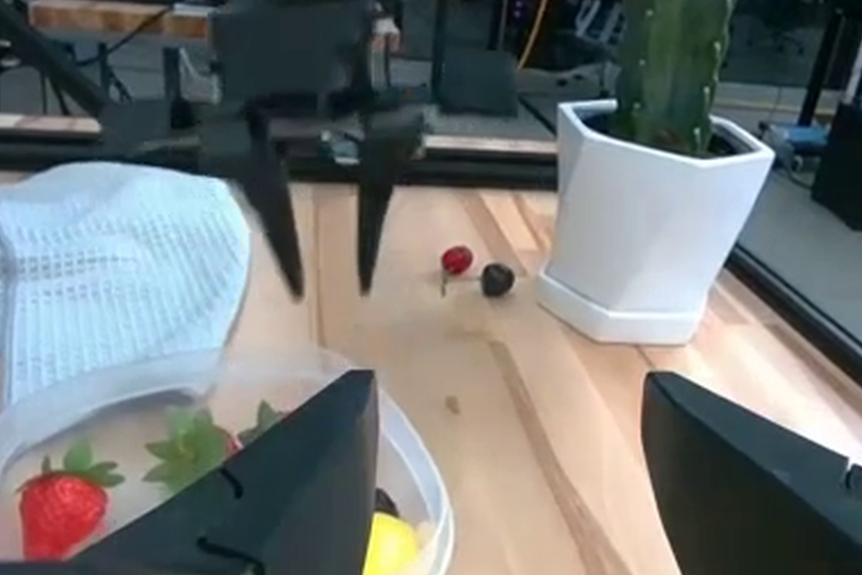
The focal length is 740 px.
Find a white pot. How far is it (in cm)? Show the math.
Pixel: (653, 206)
Endpoints: (557, 215), (738, 237)
Size in pixels = √((738 − 557)² + (237 − 215)²) = 182 px
Actual size ≈ 11.4 cm
Distance = focal length × actual size / size in pixels = 740 × 11.4 / 182 = 46.4 cm
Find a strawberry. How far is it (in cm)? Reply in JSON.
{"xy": [64, 493], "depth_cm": 28.6}
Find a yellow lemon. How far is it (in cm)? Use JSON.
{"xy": [395, 539], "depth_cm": 25.5}
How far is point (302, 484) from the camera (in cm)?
6.9
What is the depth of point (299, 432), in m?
0.082
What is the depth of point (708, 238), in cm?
45.6
